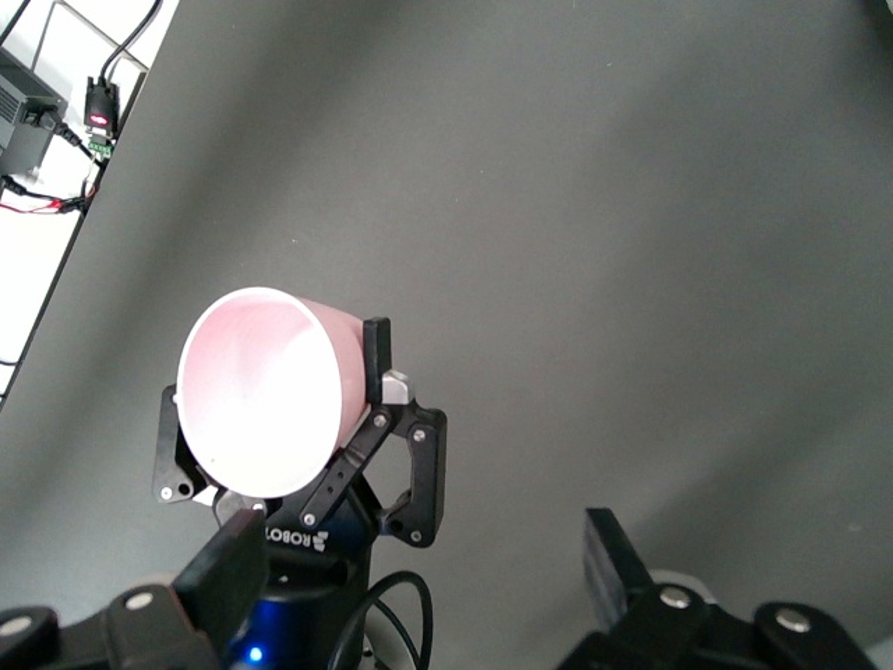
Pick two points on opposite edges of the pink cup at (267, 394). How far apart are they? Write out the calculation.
True size ≈ 8.1 cm
Opposite edges: (179, 365), (355, 423)
Size in the image = √((355 - 179)² + (423 - 365)²) = 185 px
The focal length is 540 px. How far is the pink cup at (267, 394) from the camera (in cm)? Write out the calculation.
Distance = focal length · true size / size in the image = 540 · 8.1 / 185 = 23.6 cm
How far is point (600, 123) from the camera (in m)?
0.55
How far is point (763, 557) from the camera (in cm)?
70.6
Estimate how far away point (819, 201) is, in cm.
54.5
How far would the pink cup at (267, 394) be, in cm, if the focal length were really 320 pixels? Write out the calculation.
Distance = focal length · true size / size in the image = 320 · 8.1 / 185 = 14.0 cm
